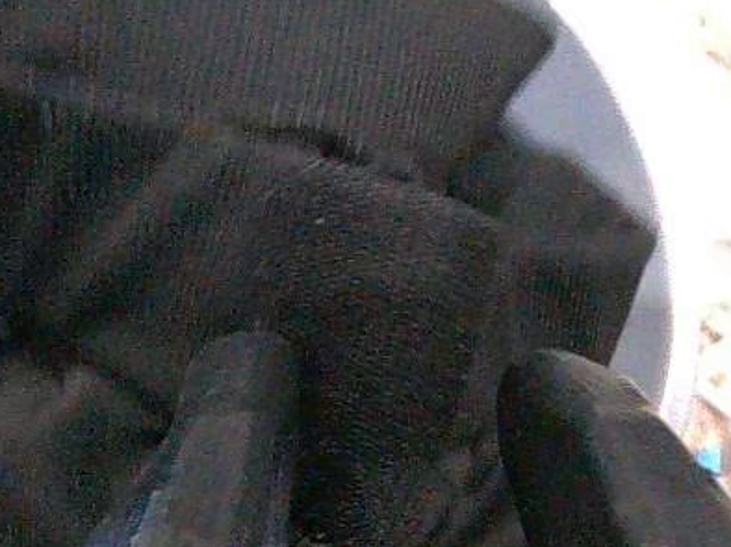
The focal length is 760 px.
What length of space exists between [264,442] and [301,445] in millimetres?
25

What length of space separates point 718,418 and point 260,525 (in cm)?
104.2

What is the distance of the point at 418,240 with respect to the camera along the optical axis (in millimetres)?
93

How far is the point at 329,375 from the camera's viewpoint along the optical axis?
0.315 ft

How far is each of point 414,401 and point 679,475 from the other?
0.119ft

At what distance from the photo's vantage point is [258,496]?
0.213 ft

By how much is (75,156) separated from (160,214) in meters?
0.018

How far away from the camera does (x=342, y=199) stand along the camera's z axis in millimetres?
95

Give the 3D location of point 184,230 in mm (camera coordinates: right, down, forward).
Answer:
(-30, -7, 123)

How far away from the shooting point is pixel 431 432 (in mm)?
96

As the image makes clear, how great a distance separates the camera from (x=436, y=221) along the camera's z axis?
3.68 inches

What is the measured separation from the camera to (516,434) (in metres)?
0.095

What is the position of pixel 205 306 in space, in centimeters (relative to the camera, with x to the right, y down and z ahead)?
(-2.7, 0.6, 12.4)

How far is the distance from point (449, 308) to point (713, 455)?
0.995m

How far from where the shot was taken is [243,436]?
0.072m

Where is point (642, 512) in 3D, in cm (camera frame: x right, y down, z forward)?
(2.4, 2.1, 6.3)

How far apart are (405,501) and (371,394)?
0.016 meters

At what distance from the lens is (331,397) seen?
9.7cm
